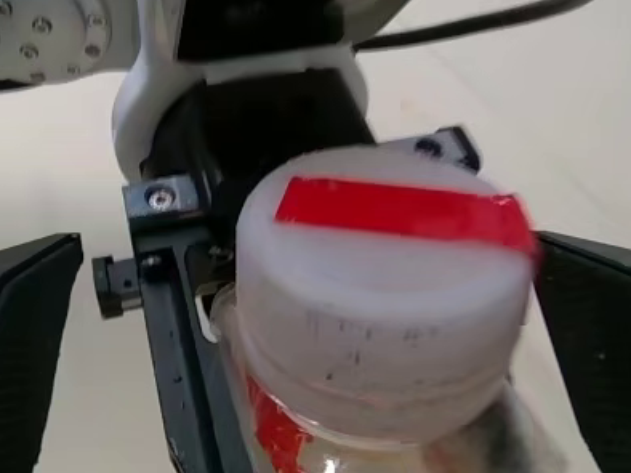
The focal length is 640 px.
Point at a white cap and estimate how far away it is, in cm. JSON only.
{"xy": [380, 337], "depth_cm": 7.8}
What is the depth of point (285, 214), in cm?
9.1
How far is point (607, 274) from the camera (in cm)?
7.9
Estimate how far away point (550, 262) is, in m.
0.089
